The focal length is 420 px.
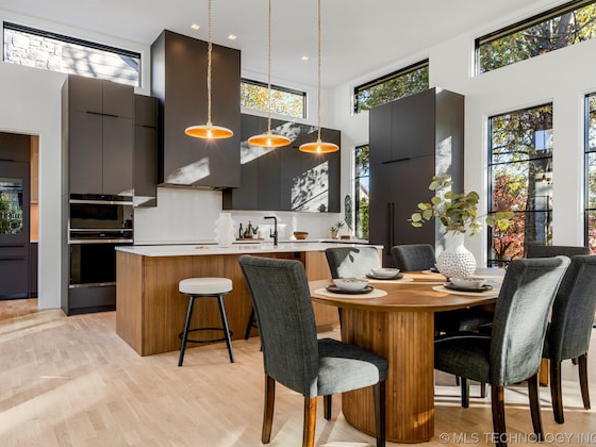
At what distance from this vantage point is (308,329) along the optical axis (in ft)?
5.69

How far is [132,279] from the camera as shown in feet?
12.0

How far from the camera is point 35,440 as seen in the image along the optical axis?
2073 mm

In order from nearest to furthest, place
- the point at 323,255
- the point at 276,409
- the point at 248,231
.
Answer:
the point at 276,409 → the point at 323,255 → the point at 248,231

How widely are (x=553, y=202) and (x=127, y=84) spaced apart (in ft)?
18.0

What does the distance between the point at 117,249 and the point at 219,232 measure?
0.96m

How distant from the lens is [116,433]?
2.14 metres

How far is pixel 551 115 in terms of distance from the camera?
189 inches

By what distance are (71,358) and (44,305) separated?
2.36 m

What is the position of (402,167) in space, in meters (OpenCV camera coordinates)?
(1.43, -0.76, 5.74)

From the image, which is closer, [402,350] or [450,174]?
[402,350]

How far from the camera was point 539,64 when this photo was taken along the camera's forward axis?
4906mm

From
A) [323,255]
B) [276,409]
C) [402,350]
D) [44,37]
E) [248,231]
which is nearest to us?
[402,350]

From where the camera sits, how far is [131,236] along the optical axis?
5.30 m

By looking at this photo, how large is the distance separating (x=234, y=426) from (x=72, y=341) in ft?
7.76

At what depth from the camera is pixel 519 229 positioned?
5.11 metres

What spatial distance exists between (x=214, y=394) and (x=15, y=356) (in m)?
1.90

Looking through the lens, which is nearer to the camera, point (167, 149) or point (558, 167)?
point (558, 167)

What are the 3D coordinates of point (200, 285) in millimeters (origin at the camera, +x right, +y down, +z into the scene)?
(-762, 487, 3279)

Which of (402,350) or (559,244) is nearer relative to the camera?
(402,350)

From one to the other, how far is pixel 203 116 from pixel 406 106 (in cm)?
276

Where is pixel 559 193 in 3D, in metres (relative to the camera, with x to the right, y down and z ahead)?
(2.89, -0.34, 4.68)

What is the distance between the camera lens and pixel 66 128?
16.6 feet
